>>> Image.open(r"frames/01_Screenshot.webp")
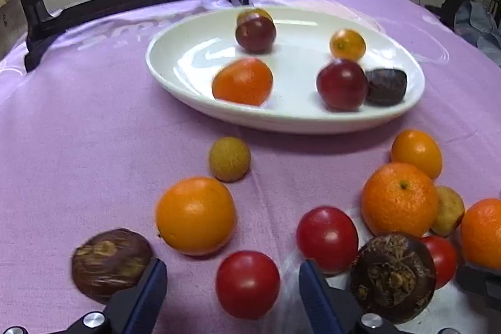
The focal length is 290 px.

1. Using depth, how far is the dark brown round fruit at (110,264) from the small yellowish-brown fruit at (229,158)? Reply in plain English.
About 8.6 centimetres apart.
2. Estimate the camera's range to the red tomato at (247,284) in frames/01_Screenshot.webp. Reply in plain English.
Its depth is about 11.1 centimetres.
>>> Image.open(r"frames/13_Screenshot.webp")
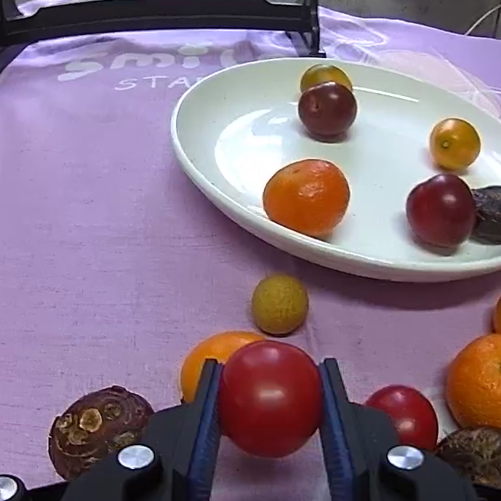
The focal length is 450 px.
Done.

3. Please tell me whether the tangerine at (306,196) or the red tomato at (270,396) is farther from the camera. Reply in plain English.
The tangerine, by depth.
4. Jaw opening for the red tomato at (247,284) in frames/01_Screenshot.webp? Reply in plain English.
2.7 centimetres, roughly.
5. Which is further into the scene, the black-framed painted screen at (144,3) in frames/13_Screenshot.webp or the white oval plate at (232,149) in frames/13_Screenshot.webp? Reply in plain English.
That's the black-framed painted screen.
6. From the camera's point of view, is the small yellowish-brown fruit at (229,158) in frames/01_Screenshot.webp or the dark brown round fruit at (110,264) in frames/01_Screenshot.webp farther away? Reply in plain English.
The small yellowish-brown fruit is the farther one.
